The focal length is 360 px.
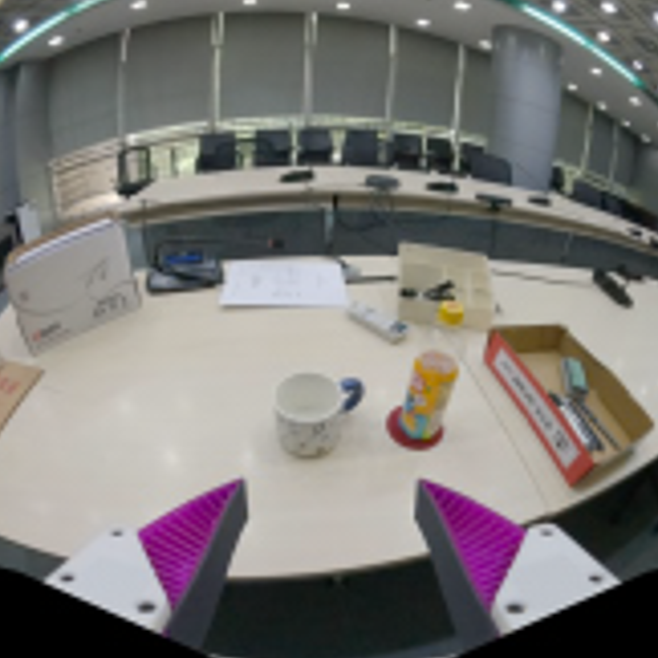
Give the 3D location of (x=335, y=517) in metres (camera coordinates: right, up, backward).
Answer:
(0.007, -0.230, -0.391)

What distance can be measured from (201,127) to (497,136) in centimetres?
405.5

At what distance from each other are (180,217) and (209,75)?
3.67m

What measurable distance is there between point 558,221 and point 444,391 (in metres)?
2.42

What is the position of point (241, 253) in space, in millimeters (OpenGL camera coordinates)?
(-626, 547, -2470)

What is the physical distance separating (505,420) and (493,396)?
58 millimetres

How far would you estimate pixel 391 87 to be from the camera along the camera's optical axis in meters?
4.62

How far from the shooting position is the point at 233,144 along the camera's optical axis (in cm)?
400.7

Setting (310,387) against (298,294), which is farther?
(298,294)

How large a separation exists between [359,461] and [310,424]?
0.326ft

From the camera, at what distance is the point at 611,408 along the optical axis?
52.4 centimetres

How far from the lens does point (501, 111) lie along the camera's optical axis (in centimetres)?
354.8

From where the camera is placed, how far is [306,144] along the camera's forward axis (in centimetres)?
451.8

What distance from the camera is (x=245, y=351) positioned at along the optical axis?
66.1 centimetres

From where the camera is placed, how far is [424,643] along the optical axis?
747 mm

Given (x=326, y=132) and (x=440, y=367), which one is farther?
(x=326, y=132)

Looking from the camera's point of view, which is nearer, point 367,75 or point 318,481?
point 318,481

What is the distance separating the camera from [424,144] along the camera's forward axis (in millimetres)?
5121

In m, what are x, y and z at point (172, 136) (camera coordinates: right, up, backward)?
(-2.225, 2.798, -4.163)

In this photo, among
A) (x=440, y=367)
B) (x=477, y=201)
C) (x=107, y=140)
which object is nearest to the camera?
(x=440, y=367)

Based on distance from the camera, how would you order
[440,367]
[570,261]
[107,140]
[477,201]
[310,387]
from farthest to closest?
[107,140], [570,261], [477,201], [310,387], [440,367]

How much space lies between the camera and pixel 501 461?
461mm

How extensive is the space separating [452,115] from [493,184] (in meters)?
3.56
